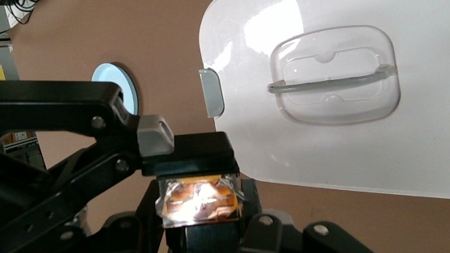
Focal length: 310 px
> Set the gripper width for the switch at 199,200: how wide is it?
It measures about 18 mm.
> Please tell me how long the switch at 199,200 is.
It measures roughly 35 mm.
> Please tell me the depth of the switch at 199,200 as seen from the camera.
Maybe 127 mm.
